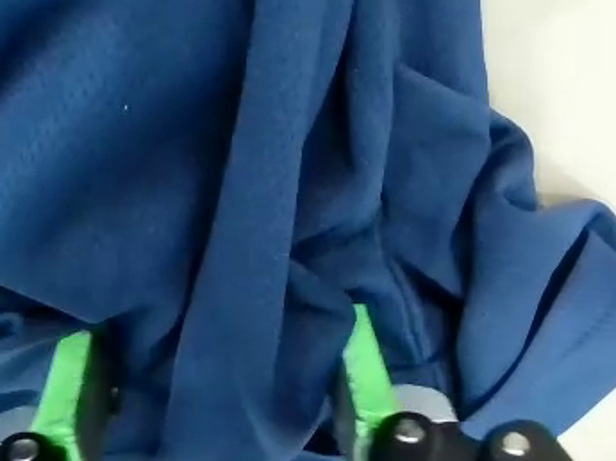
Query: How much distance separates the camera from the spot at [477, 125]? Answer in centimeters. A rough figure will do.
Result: 14 cm.
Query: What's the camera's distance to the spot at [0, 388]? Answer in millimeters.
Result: 127 mm.
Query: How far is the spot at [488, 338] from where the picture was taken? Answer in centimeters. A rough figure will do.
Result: 14 cm.
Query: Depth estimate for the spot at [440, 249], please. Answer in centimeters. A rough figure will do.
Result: 14 cm.
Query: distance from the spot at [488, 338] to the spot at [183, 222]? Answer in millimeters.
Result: 76 mm.
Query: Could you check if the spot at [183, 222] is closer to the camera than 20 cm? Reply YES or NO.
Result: YES.
